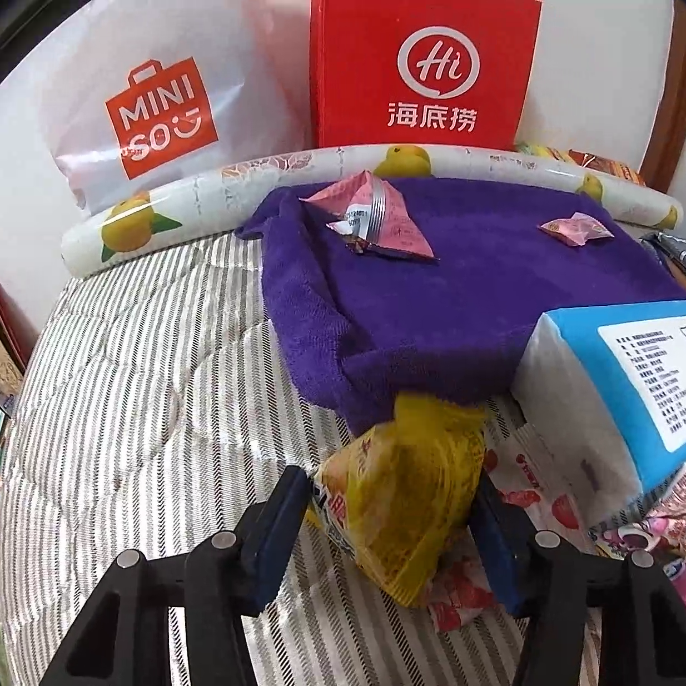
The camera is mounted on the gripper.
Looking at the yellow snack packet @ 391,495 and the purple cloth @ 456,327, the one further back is the purple cloth.
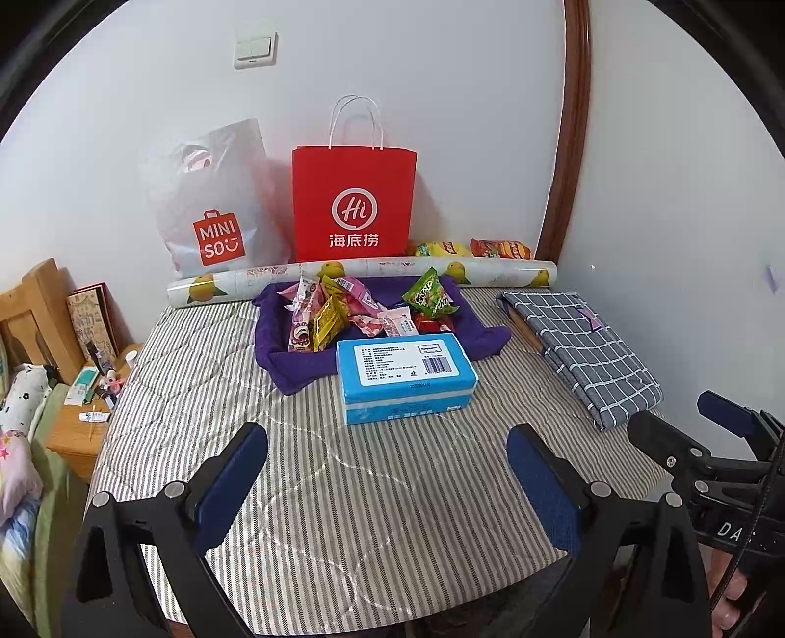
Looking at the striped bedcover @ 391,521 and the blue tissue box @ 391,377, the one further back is the blue tissue box.
